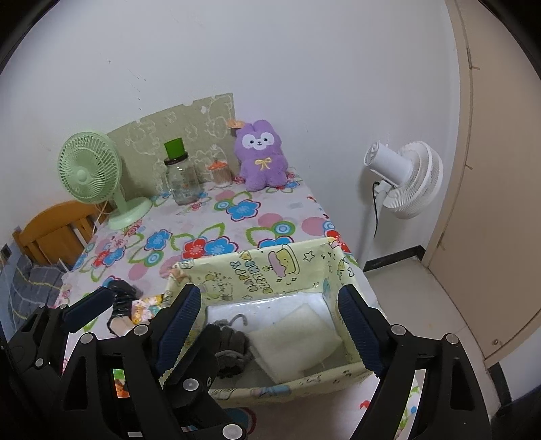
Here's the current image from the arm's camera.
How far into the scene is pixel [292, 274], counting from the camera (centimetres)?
25.0 centimetres.
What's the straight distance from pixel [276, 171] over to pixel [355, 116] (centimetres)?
38.2 centimetres.
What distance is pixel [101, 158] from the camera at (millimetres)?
369 millimetres.
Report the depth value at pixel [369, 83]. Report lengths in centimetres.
53.7 centimetres.
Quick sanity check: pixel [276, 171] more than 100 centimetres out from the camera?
No.
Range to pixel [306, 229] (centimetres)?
41.0 centimetres.
